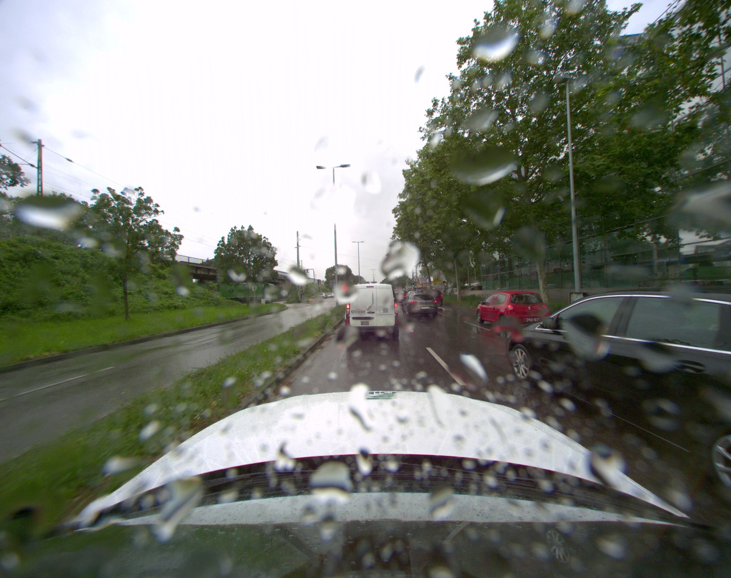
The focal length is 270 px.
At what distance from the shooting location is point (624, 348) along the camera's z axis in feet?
8.66

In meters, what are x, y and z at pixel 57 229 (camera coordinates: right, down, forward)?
(-58.58, -10.61, 51.16)

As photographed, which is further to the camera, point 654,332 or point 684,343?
point 654,332

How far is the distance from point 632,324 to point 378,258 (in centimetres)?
609

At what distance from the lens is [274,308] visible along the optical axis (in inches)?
1101

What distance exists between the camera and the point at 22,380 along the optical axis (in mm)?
7702

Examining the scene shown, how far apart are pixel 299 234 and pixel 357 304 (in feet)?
149

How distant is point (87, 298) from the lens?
1784 cm

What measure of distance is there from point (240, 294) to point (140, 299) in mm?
27079

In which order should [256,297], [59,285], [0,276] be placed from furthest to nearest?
[256,297], [59,285], [0,276]

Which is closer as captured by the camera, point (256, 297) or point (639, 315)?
point (639, 315)

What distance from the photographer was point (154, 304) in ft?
70.2

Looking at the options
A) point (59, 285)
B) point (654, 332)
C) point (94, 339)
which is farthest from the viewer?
point (59, 285)

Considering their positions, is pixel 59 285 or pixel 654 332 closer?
pixel 654 332

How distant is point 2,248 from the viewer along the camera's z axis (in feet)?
58.8

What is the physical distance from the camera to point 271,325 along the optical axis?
1470cm

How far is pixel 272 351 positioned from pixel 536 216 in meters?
14.1

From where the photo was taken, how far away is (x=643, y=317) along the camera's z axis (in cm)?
294

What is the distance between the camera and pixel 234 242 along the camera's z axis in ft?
93.1

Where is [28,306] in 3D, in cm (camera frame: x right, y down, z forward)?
(-1766, 99, 1411)

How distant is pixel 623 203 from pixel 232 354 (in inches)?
593

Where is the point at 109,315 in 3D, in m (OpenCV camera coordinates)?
(-16.01, 1.70, 16.75)

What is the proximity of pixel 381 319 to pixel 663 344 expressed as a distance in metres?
6.44
